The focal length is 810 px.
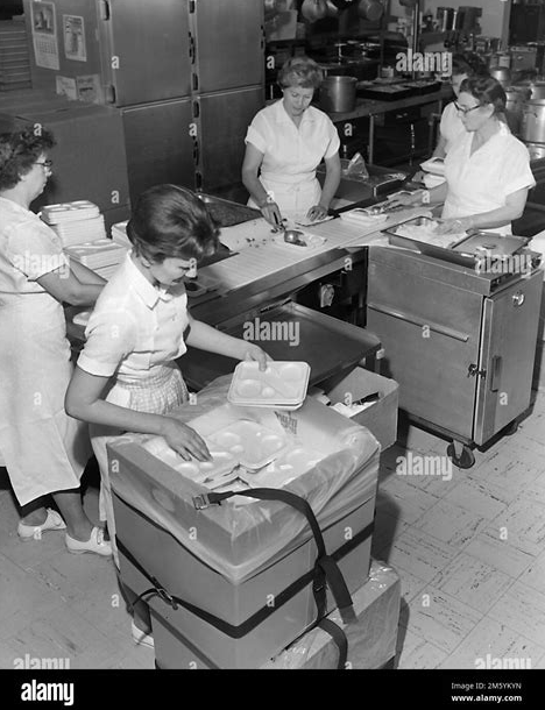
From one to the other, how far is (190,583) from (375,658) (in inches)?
24.7

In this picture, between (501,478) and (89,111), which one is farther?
(89,111)

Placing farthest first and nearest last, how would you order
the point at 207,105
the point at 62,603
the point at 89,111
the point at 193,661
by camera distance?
the point at 207,105, the point at 89,111, the point at 62,603, the point at 193,661

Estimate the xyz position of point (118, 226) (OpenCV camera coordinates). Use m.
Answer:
(-0.65, -0.54, 3.40)

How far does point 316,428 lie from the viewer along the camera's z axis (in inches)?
86.3

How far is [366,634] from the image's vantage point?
2.15 m

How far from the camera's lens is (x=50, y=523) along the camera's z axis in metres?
3.13

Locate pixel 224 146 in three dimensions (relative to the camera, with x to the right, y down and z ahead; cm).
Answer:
(-33, -142, 551)

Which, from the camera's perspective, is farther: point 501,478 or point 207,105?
point 207,105

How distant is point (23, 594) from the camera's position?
282 centimetres

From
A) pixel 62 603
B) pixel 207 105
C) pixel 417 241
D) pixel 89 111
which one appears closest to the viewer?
pixel 62 603

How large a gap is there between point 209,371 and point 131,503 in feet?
2.89

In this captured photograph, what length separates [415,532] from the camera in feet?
10.3

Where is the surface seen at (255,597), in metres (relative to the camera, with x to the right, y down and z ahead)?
(-0.04, 0.55, 1.84)

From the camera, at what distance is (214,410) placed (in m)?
2.26

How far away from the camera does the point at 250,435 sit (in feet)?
7.31

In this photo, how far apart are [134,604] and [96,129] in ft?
8.70

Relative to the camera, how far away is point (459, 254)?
3.33 metres

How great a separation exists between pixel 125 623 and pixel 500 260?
200 centimetres

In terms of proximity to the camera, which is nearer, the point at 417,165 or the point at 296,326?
the point at 296,326

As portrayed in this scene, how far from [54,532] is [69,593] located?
0.37m

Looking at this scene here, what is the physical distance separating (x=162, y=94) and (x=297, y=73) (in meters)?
1.50

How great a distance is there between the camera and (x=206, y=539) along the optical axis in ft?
5.93
